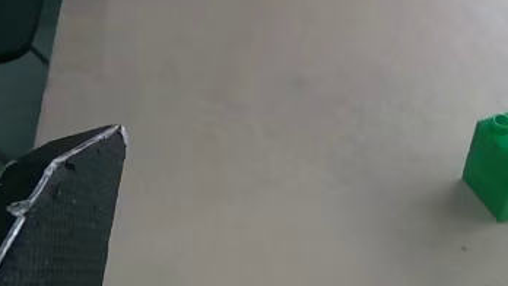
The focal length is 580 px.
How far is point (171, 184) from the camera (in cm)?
26.9
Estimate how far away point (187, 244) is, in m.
0.241
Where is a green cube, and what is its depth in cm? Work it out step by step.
Position in the image: (495, 175)
Opposite edges: (496, 217), (505, 114)
Apparent span = √((505 - 496)² + (217 - 114)²) = 103 px
Real span ≈ 4.5 cm
Distance = focal length · real span / apparent span = 580 · 4.5 / 103 = 25.3 cm
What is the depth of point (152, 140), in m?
0.293
